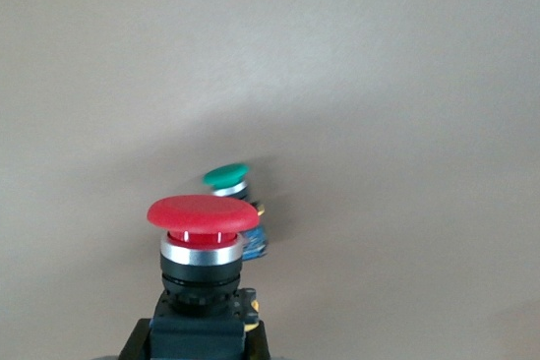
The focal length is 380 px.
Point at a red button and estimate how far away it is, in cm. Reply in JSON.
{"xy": [203, 217], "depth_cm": 12.7}
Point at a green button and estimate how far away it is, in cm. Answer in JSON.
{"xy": [227, 176], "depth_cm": 30.3}
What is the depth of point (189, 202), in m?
0.14
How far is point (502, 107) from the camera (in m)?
0.31
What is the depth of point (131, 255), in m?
0.35
